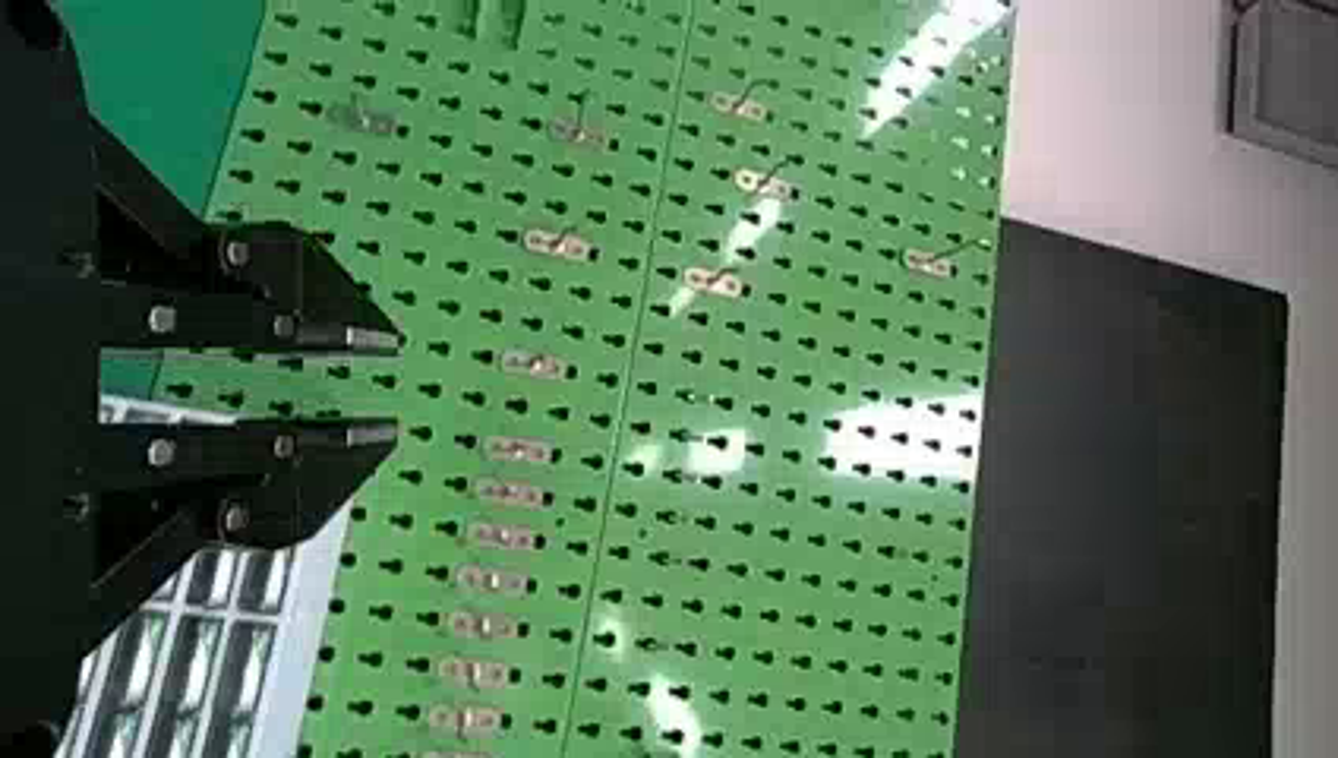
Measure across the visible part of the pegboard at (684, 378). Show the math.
Actual size ≈ 100.0 cm
Opposite edges: (165, 378), (982, 378)
Apparent size = 982 − 165 = 817 px
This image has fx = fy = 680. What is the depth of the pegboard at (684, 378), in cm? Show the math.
Distance = focal length × actual size / apparent size = 680 × 100.0 / 817 = 83.2 cm
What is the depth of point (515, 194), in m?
0.847
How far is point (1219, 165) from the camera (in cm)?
123.8
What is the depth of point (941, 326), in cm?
94.1
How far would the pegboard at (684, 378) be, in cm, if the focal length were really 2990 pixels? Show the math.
Distance = focal length × actual size / apparent size = 2990 × 100.0 / 817 = 366.0 cm
